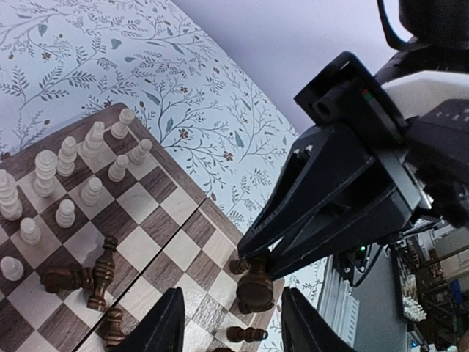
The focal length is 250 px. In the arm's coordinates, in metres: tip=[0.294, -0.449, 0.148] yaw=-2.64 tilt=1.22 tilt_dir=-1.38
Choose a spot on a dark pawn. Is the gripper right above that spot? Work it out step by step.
Dark pawn: at (105, 265)
Going straight down, the gripper lands at: (138, 310)
Gap right in the picture: about -0.035 m
Gap up in the picture: about 0.025 m
Picture right, in the arm's axes = (cos(yaw), sin(yaw)) = (cos(-2.64), sin(-2.64)) = (-0.877, -0.481)
Picture up, in the arm's axes = (-sin(yaw), cos(yaw)) = (0.481, -0.877)
Move = gap right * picture right + gap up * picture up = -0.035 * (-0.877, -0.481) + 0.025 * (0.481, -0.877) = (0.043, -0.005) m
New position = tip + move = (0.294, -0.449) + (0.043, -0.005) = (0.337, -0.454) m
Distance to move = sqrt(0.043^2 + (-0.005)^2) = 0.043 m
Lined up (within 0.02 m)? 0.043 >= 0.02, so no
